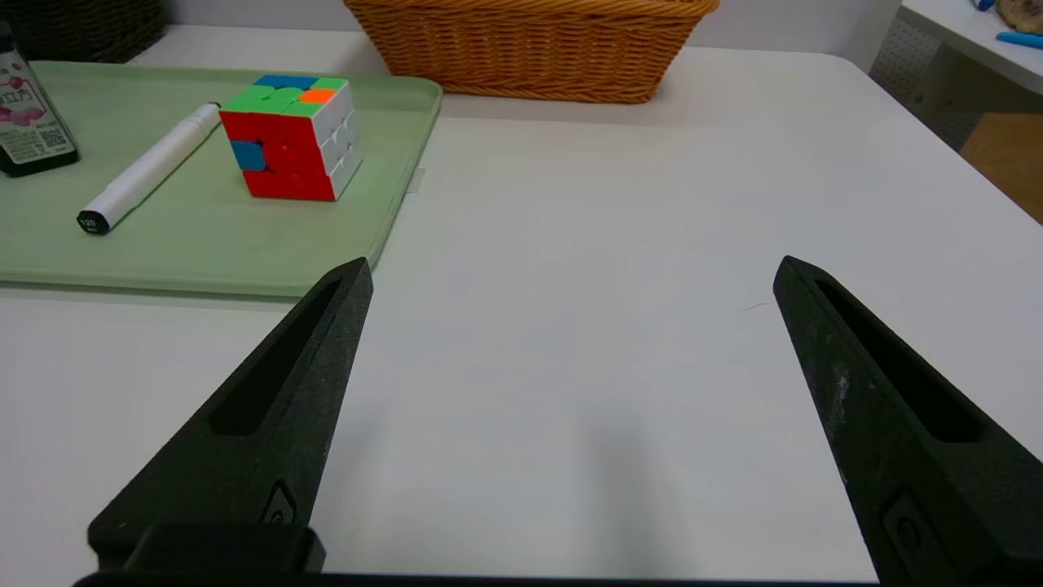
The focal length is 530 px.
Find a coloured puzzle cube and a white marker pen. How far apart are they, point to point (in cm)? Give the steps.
Coloured puzzle cube: at (291, 121), depth ~ 28.7 cm
White marker pen: at (132, 186), depth ~ 31.0 cm
Offset across the image ~ 10.9 cm
Depth offset = 31.0 - 28.7 = 2.3 cm
Distance = sqrt(offset across the image**2 + depth offset**2) = sqrt(10.9**2 + 2.3**2) = 11.1 cm
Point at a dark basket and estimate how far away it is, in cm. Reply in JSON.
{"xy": [67, 29], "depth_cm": 43.6}
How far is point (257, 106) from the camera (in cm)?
29.2
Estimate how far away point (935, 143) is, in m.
0.410
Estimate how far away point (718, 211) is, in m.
0.332
